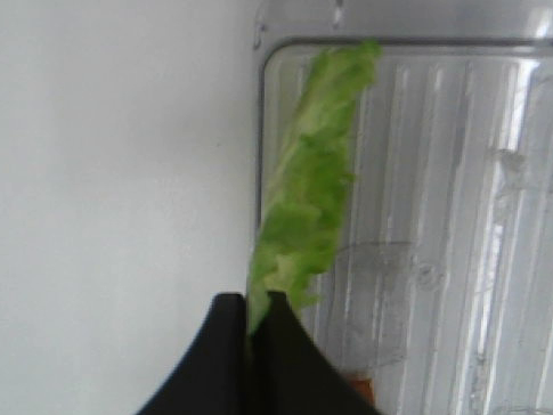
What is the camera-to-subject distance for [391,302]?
0.723 feet

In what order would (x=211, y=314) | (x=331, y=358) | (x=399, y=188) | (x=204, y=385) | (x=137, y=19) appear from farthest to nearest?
(x=331, y=358) > (x=399, y=188) > (x=137, y=19) > (x=211, y=314) > (x=204, y=385)

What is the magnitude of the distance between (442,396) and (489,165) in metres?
0.095

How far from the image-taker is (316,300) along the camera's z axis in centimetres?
21.5

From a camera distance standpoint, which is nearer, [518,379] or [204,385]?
[204,385]

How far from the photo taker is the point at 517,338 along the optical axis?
22.8 cm

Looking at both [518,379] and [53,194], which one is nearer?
[53,194]

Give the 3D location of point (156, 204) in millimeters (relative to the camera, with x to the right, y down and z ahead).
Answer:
(-43, -1, 202)

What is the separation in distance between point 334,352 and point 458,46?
12.2 centimetres

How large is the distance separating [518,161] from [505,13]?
2.02 inches

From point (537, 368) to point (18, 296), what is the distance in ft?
0.666

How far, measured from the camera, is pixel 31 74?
0.604ft

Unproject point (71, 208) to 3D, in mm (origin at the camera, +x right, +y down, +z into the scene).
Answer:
(-74, 0, 200)

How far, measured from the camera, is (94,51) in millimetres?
183

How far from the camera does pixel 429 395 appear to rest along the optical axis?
0.234 m

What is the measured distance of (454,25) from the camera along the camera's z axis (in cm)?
18.9

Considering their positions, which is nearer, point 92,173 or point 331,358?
point 92,173

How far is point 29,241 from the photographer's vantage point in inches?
7.97

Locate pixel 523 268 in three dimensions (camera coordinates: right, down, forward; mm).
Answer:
(92, 23, 219)

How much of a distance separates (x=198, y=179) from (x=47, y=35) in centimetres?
6.9

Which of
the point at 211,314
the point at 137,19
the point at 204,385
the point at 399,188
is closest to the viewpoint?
the point at 204,385

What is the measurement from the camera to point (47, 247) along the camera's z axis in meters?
0.204

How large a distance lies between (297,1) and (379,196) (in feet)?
0.243
